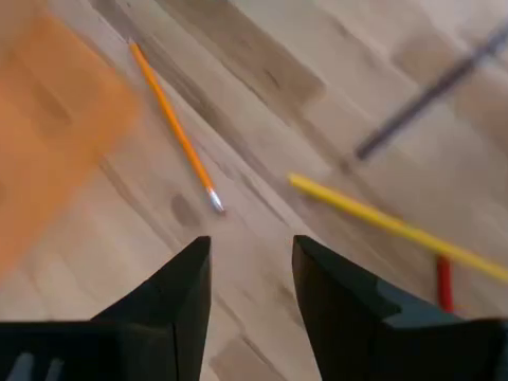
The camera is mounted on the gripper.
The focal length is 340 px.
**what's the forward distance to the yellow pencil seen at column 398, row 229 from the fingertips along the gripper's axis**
0.122m.

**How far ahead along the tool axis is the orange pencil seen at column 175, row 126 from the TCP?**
0.199m.

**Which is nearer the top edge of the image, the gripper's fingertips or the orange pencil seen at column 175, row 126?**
The orange pencil seen at column 175, row 126.

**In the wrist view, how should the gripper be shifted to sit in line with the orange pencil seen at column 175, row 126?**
0.053m to the left / 0.004m up.

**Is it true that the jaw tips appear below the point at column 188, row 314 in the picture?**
No.

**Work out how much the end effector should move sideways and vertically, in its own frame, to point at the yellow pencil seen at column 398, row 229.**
0.113m to the right / 0.055m down.

